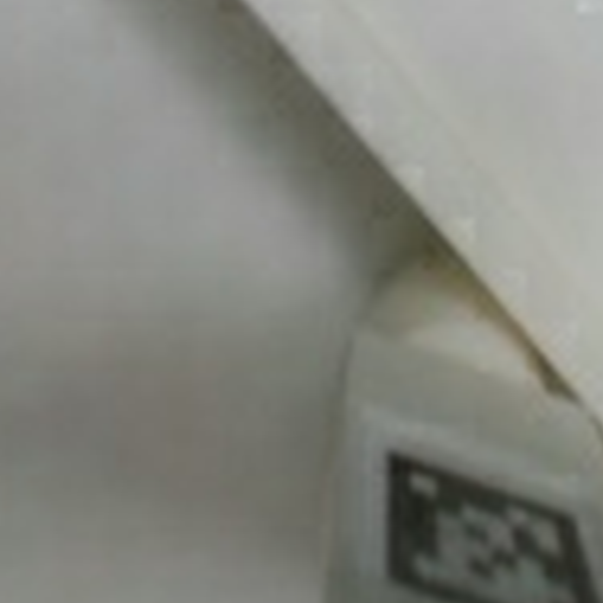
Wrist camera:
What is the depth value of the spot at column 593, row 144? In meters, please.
0.125 m
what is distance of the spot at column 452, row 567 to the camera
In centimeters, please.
9.3 cm
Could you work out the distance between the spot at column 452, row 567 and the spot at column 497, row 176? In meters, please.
0.043 m
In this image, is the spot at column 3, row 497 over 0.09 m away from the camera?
yes
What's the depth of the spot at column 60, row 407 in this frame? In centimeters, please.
16.6 cm
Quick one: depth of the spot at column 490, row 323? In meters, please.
0.137 m
